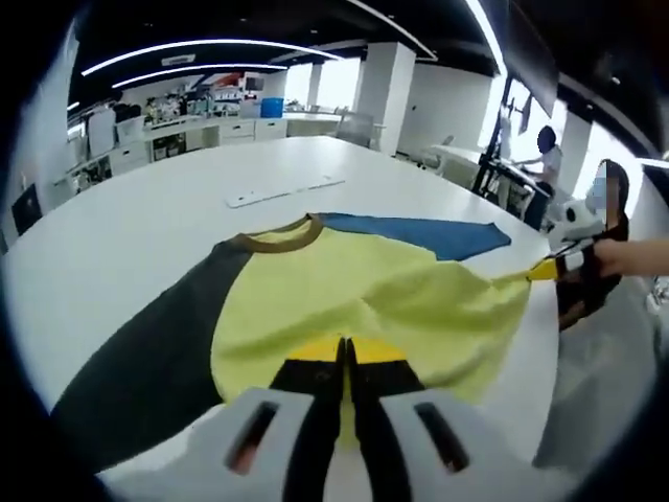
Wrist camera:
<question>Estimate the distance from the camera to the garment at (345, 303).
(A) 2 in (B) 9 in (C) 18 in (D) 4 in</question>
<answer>B</answer>
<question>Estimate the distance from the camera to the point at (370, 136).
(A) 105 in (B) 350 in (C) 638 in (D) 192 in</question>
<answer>A</answer>
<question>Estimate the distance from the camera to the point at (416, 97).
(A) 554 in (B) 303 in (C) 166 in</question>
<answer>C</answer>
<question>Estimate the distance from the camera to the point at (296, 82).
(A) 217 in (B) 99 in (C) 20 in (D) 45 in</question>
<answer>A</answer>
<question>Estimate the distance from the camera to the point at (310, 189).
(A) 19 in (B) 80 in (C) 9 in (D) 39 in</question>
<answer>A</answer>
